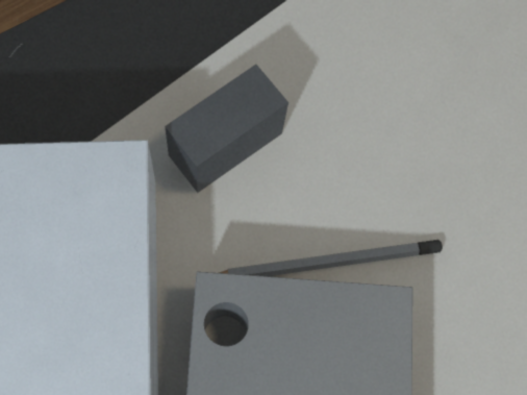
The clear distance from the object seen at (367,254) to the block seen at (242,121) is 4.8 centimeters.
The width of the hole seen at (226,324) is 2.3 centimeters.
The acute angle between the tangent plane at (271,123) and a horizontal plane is 90°.
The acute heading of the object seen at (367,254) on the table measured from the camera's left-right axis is 9°.
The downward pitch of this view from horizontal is 71°.
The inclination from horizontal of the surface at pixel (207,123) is 0°.
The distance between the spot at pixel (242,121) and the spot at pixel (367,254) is 10.1 centimeters.
